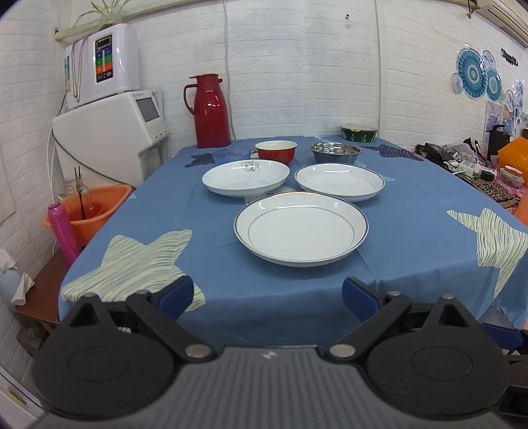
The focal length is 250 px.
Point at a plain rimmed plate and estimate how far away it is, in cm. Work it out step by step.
Location: (290, 228)
Endpoints: (234, 229), (368, 229)
Size in the image = 368 - 234 = 134 px
Physical size: about 17.4 cm
Distance = focal length * physical size / size in the image = 250 * 17.4 / 134 = 32.5 cm
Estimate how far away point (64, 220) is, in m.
0.508
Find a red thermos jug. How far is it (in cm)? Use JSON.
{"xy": [211, 122], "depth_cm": 87.0}
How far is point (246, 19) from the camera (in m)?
0.771
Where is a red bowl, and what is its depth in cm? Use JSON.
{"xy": [281, 151], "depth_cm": 58.0}
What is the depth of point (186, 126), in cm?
96.8
